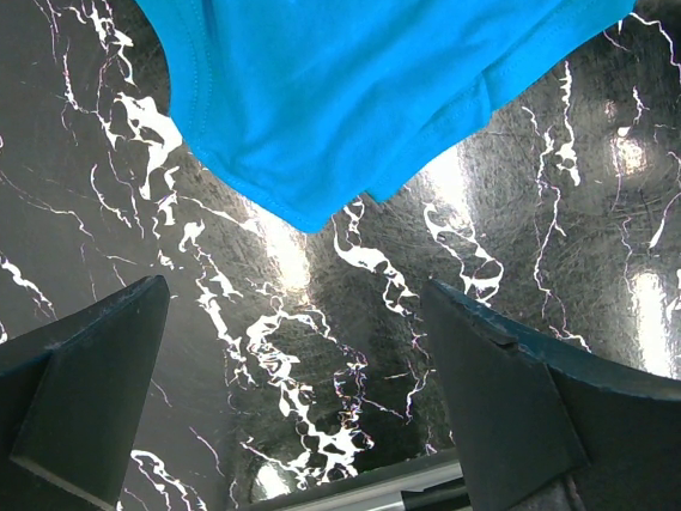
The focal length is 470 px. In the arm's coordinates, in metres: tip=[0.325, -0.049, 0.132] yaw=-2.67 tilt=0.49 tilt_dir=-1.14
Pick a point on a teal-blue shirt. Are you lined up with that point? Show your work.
Teal-blue shirt: at (334, 61)
Where the gripper would land: (291, 193)
Offset right in the picture ≈ 0.019 m
Offset up in the picture ≈ 0.066 m
Picture right, in the arm's axes = (cos(yaw), sin(yaw)) = (cos(-2.67), sin(-2.67)) = (-0.891, -0.454)
Picture up, in the arm's axes = (-sin(yaw), cos(yaw)) = (0.454, -0.891)
Move = offset right * picture right + offset up * picture up = 0.019 * (-0.891, -0.454) + 0.066 * (0.454, -0.891) = (0.013, -0.067) m
Goal = tip + move = (0.325, -0.049) + (0.013, -0.067) = (0.338, -0.116) m
Distance to move = sqrt(0.013^2 + (-0.067)^2) = 0.068 m
Lined up (within 0.02 m)? 0.068 >= 0.02, so no
